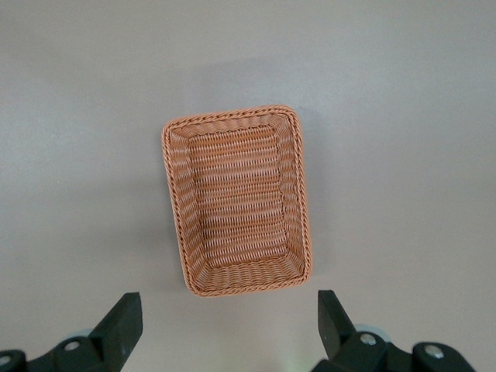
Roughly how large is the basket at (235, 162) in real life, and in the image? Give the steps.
True size ~ 34.1 cm
Edges: (227, 111), (252, 290)
Size in pixels = sqrt((252 - 227)**2 + (290 - 111)**2) = 181 px
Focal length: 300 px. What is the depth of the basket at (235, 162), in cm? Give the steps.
Depth = focal length * true size / size in pixels = 300 * 34.1 / 181 = 56.5 cm
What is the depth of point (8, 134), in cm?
58.3
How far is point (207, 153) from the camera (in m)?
0.58
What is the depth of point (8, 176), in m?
0.60
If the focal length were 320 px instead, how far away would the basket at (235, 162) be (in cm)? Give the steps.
Depth = focal length * true size / size in pixels = 320 * 34.1 / 181 = 60.3 cm
